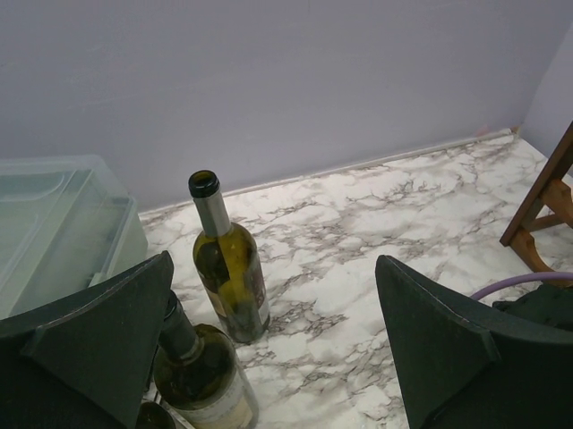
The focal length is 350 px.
Input: What's the dark green wine bottle located at 226,256's width? I need it in inches. Return JSON.
Output: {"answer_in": 2.7}
Input: what depth is the translucent plastic box at
I need it in inches. Return JSON.
Output: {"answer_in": 17.1}
Input: From this vantage point, how far off is the dark green wine bottle located at 226,256? I need it in inches. Return JSON.
Output: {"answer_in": 15.0}
